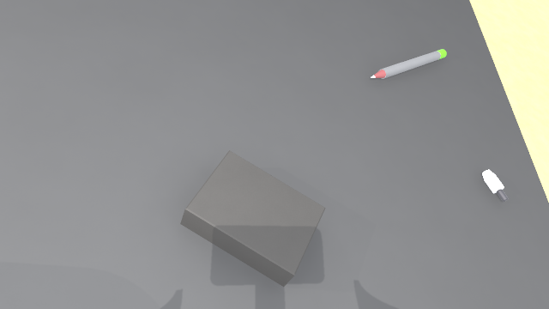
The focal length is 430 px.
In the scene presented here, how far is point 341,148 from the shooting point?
0.366 meters

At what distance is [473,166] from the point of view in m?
0.409

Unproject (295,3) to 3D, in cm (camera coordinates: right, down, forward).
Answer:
(2.3, -16.9, 47.7)

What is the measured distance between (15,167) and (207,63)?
173 mm

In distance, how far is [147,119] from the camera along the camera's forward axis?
32.0 centimetres

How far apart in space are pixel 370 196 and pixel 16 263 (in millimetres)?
247

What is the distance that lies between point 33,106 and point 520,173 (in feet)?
1.427

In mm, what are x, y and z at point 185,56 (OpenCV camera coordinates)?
(-77, -86, 372)

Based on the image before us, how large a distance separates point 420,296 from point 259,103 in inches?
7.75

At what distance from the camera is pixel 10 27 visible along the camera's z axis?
0.330 meters

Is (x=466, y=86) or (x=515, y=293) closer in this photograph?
(x=515, y=293)

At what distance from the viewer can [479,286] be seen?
32.7 cm

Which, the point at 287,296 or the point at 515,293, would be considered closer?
the point at 287,296

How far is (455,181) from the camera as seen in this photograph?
0.388 meters

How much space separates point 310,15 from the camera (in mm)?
472

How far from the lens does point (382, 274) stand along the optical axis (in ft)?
1.003

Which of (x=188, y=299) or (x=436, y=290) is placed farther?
(x=436, y=290)
